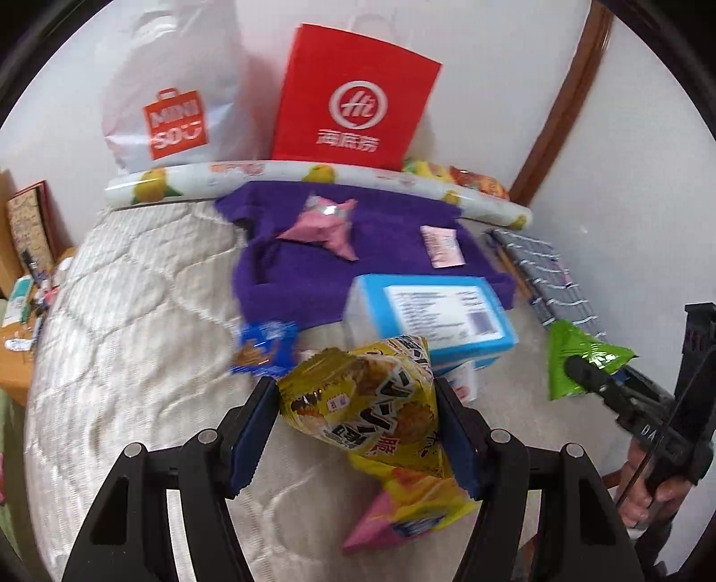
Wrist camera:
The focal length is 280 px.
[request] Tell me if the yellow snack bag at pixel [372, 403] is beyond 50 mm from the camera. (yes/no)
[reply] yes
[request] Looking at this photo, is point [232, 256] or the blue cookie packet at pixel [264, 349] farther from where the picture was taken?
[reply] point [232, 256]
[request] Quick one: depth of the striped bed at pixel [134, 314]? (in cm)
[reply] 20.9 cm
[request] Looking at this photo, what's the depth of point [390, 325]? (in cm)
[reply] 21.0 cm
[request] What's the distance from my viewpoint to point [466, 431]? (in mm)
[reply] 72 mm
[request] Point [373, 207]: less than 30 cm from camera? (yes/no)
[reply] no
